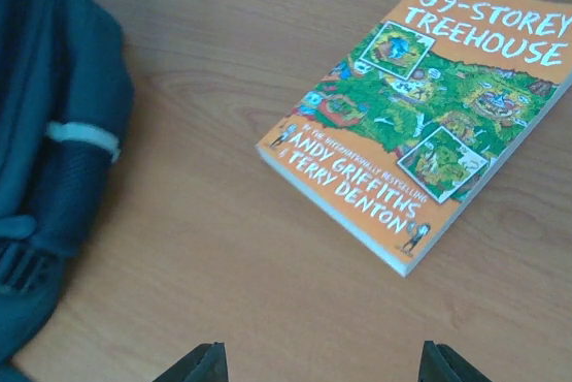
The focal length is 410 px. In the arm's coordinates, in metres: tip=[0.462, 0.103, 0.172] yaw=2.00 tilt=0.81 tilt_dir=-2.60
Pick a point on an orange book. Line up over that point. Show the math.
Orange book: pixel (453, 120)
Where the gripper would land: (353, 369)
Gap right in the image ≈ 0.067 m
Gap up in the image ≈ 0.148 m
Image right, in the arm's axes = (cos(yaw), sin(yaw)) = (cos(2.00), sin(2.00)) = (-0.416, 0.909)
Image up, in the arm's axes = (-sin(yaw), cos(yaw)) = (-0.909, -0.416)
Move = gap right × image right + gap up × image up = 0.067 × (-0.416, 0.909) + 0.148 × (-0.909, -0.416) = (-0.162, -0.001) m
New position = tip + move = (0.462, 0.103) + (-0.162, -0.001) = (0.300, 0.102) m
Length of the move = √((-0.162)² + (-0.001)²) = 0.162 m
Lined up to begin with (within 0.02 m)? 0.162 ≥ 0.02, so no
